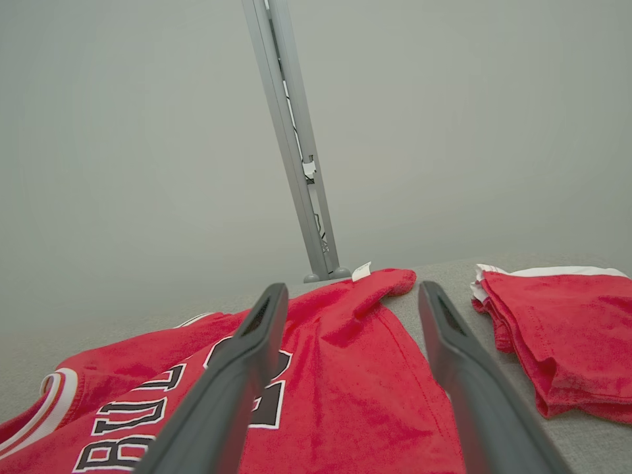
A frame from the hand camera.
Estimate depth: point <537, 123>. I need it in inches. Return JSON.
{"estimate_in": 23.0}

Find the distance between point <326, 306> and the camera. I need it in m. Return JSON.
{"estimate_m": 0.373}

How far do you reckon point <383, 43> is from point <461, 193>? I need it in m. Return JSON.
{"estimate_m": 0.326}

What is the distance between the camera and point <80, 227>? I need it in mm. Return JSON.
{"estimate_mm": 746}

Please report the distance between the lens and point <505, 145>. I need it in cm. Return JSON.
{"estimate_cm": 60.7}

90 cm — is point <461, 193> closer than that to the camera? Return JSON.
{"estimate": true}

